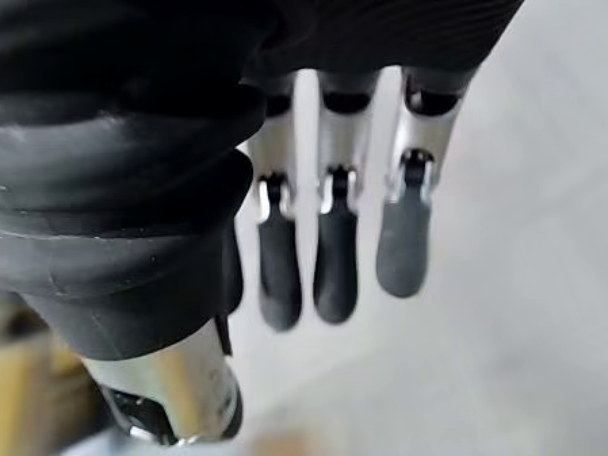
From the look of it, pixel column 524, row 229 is 24.5 inches from the camera.
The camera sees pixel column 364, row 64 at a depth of 3.5 inches.
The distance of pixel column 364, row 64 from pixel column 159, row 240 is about 2.3 inches.
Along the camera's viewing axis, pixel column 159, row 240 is 2.5 inches out.
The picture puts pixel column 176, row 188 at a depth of 2.5 inches.
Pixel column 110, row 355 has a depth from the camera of 2.9 inches.
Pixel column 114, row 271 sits 2.4 inches from the camera.
